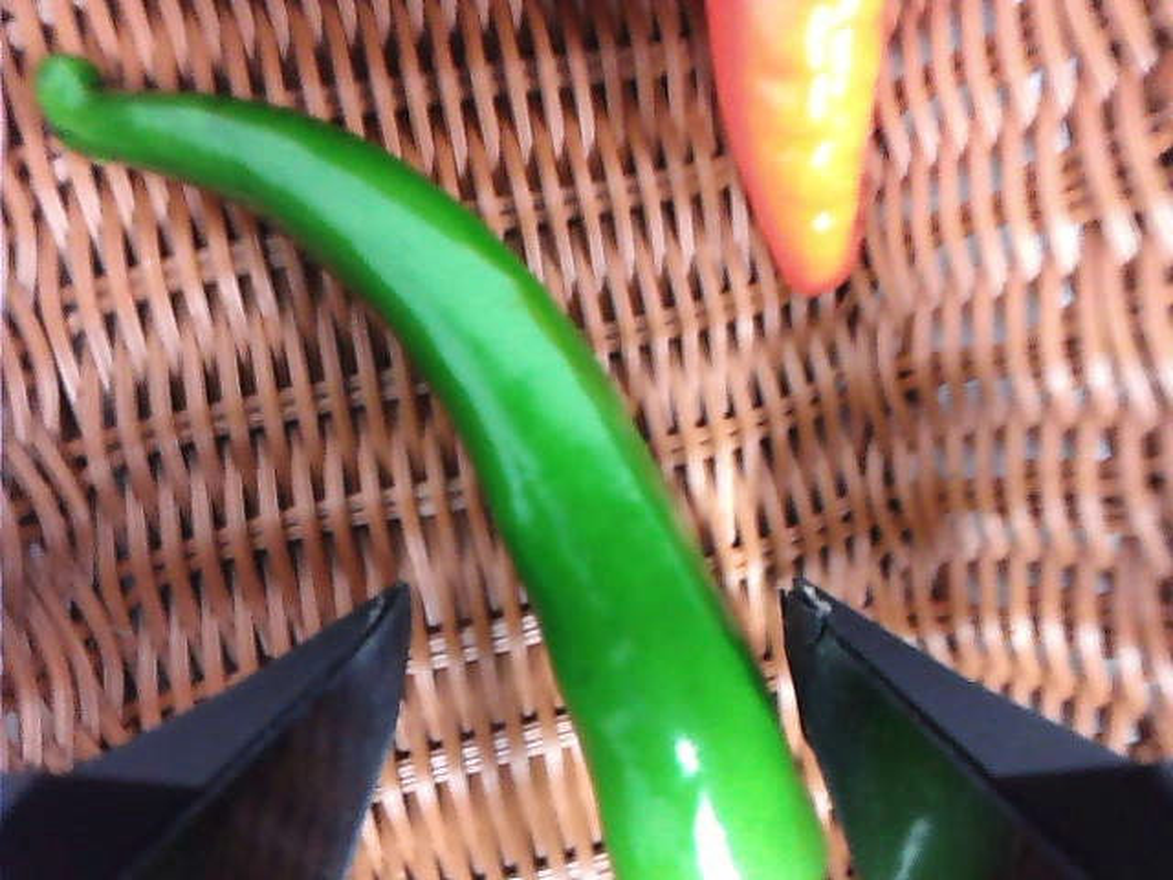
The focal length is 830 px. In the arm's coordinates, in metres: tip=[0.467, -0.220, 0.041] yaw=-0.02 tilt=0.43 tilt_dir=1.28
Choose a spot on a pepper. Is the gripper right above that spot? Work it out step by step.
Pepper: at (552, 477)
Going straight down, the gripper lands at: (599, 609)
Offset right in the image ≈ -0.008 m
Offset up in the image ≈ 0.021 m
Image right, in the arm's axes = (cos(yaw), sin(yaw)) = (cos(-0.02), sin(-0.02)) = (1.000, -0.020)
Image up, in the arm's axes = (-sin(yaw), cos(yaw)) = (0.020, 1.000)
Move = offset right * image right + offset up * image up = -0.008 * (1.000, -0.020) + 0.021 * (0.020, 1.000) = (-0.008, 0.021) m
Goal = tip + move = (0.467, -0.220) + (-0.008, 0.021) = (0.459, -0.199) m
Distance to move = sqrt((-0.008)^2 + 0.021^2) = 0.022 m
Lined up (within 0.02 m)? 0.022 >= 0.02, so no
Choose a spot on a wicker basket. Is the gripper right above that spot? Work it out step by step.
Wicker basket: at (1027, 461)
Going straight down, the gripper lands at: (599, 609)
Offset right in the image ≈ 0.067 m
Offset up in the image ≈ 0.023 m
Image right, in the arm's axes = (cos(yaw), sin(yaw)) = (cos(-0.02), sin(-0.02)) = (1.000, -0.020)
Image up, in the arm's axes = (-sin(yaw), cos(yaw)) = (0.020, 1.000)
Move = offset right * image right + offset up * image up = 0.067 * (1.000, -0.020) + 0.023 * (0.020, 1.000) = (0.067, 0.022) m
Goal = tip + move = (0.467, -0.220) + (0.067, 0.022) = (0.534, -0.198) m
Distance to move = sqrt(0.067^2 + 0.022^2) = 0.071 m
Lined up (within 0.02 m)? 0.071 >= 0.02, so no
